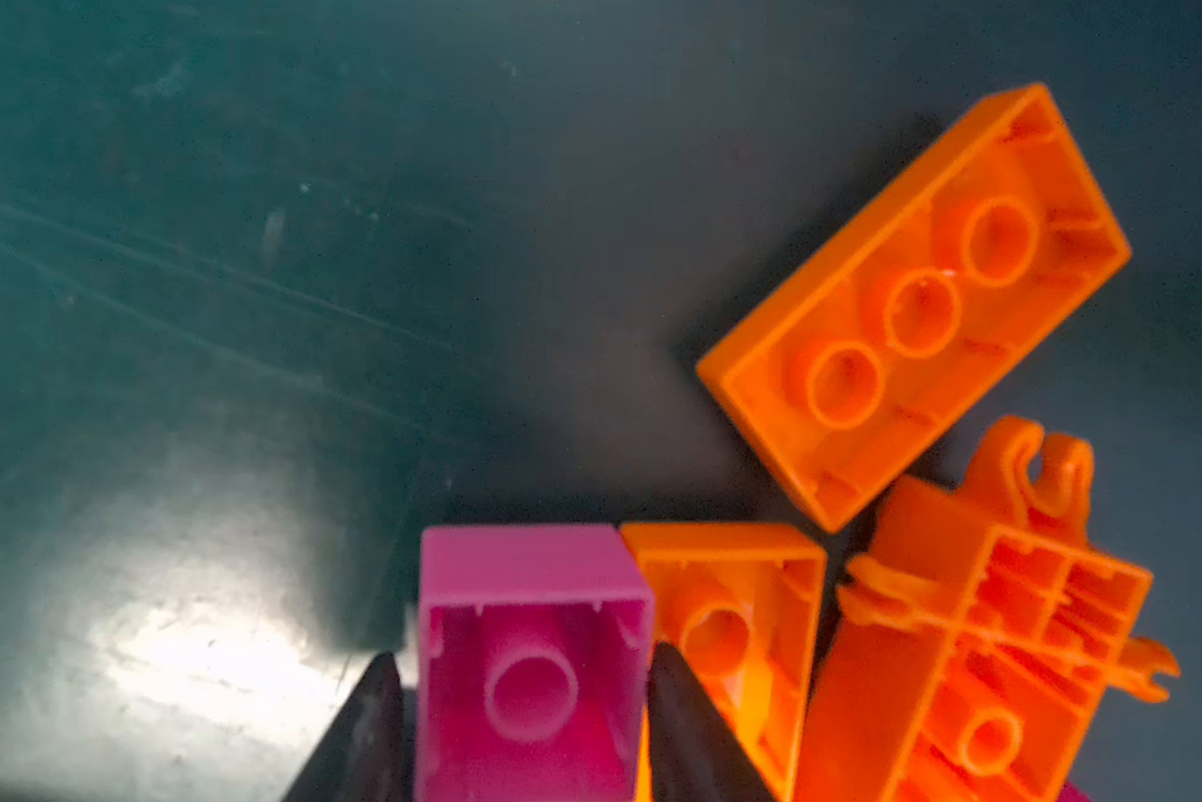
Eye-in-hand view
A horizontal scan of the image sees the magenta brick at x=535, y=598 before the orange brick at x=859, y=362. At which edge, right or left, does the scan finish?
right
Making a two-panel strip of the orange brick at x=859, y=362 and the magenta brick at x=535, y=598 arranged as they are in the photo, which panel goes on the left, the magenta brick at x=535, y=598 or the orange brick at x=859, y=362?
the magenta brick
